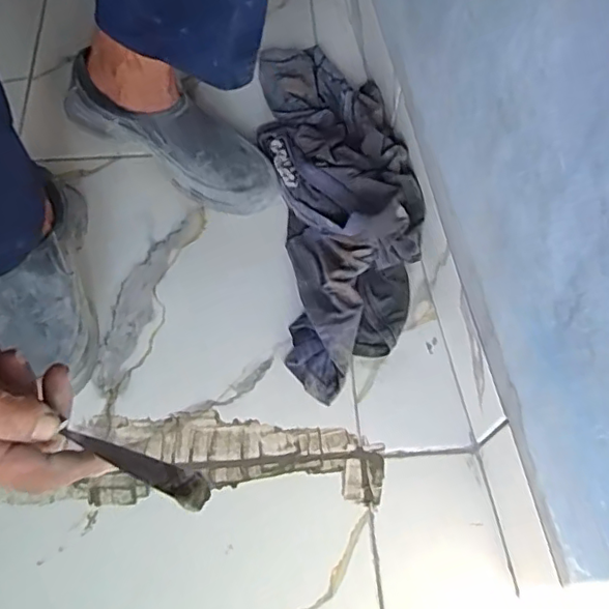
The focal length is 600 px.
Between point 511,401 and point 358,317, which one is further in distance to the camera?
point 358,317

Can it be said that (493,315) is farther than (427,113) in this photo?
No

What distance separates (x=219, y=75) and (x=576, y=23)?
0.351 metres

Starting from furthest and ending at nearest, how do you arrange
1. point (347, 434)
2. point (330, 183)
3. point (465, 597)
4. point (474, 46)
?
point (330, 183), point (347, 434), point (465, 597), point (474, 46)

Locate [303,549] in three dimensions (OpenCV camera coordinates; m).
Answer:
(0.000, 0.227, 0.555)

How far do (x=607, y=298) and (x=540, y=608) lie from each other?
31.7cm

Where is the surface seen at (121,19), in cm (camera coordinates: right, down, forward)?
(-17.8, -27.8, 58.4)

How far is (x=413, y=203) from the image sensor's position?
0.661 m

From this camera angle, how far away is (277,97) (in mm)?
810

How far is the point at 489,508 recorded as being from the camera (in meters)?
0.572

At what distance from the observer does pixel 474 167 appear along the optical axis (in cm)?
51.3

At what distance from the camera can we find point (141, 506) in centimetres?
57.1

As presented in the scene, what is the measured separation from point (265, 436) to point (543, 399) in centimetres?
27.5

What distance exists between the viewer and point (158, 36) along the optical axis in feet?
1.902

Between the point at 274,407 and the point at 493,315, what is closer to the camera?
the point at 493,315

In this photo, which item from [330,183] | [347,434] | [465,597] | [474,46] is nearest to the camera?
[474,46]

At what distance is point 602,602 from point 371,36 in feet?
2.275

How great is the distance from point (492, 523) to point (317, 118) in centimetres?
51.0

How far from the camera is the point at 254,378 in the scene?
0.634 meters

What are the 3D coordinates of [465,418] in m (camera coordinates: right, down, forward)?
(0.164, 0.117, 0.611)

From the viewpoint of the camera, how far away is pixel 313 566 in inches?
21.55

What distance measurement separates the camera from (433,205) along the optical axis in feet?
2.091

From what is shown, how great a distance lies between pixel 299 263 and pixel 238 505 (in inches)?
10.61
